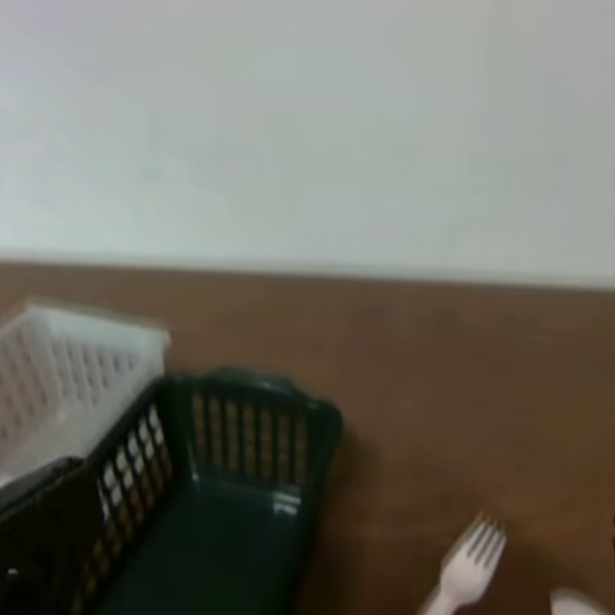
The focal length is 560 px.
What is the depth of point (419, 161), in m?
0.578
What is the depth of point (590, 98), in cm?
54.4
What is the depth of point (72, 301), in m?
0.573
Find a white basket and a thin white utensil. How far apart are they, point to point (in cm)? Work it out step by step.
White basket: at (14, 409), depth ~ 39.4 cm
Thin white utensil: at (470, 562), depth ~ 34.7 cm
Gap across the image ~ 32.8 cm
Depth gap = 39.4 - 34.7 = 4.7 cm
Straight-line distance = sqrt(gap across the image**2 + depth gap**2) = sqrt(32.8**2 + 4.7**2) = 33.1 cm
